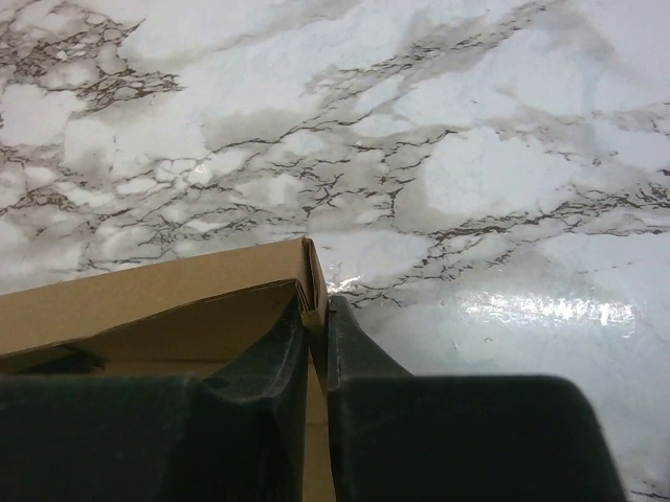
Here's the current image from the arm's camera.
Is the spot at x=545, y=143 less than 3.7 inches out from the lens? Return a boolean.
false
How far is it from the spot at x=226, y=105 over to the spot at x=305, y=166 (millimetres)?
60 millimetres
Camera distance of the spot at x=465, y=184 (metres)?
0.187 metres
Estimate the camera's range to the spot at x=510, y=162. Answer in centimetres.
18.5 centimetres
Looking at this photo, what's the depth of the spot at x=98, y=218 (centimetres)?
22.4 centimetres
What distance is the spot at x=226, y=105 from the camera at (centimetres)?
22.1 centimetres
